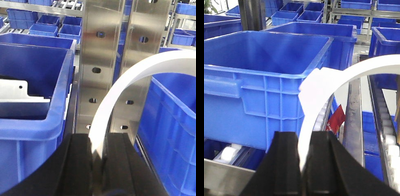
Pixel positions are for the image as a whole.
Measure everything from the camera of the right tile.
Operator: From this vantage point, how far off is the white curved strip located at column 368, row 66 in inches?
Robot: 4.3
Operator: How distant is the white curved strip located at column 368, row 66 from the large blue bin located at column 254, row 81 in inches?
Robot: 9.6
Operator: the camera and the large blue bin located at column 254, row 81 less than 19 in apart? Answer yes or no.
Robot: Yes
Operator: In terms of distance from the camera, does the point at column 254, row 56 exceed the point at column 268, row 133? Answer yes or no.
Robot: Yes
Operator: distance from camera to the point at column 234, row 112 in inches?
Robot: 14.5
Operator: For the log: distance between the point at column 323, row 95 and the point at column 243, row 62 in inches?
Robot: 25.5
